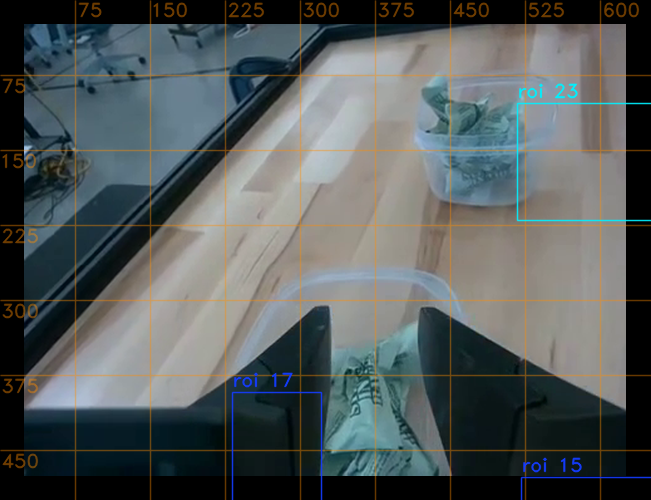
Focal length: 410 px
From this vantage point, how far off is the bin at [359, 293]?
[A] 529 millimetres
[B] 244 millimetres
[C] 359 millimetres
[B] 244 millimetres
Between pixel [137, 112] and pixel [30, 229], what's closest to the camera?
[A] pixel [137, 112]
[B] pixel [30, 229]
[B] pixel [30, 229]
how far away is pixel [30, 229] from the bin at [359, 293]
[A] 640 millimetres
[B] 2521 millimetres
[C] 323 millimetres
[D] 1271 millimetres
[B] 2521 millimetres
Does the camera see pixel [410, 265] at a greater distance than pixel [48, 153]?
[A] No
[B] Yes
[A] No
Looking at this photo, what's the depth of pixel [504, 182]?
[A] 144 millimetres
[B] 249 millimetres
[B] 249 millimetres
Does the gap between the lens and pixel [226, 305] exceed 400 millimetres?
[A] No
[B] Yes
[A] No
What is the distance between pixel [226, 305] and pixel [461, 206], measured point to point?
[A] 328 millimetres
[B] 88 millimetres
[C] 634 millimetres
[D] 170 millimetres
[D] 170 millimetres
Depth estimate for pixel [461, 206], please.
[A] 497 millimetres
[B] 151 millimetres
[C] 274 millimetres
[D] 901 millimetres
[C] 274 millimetres
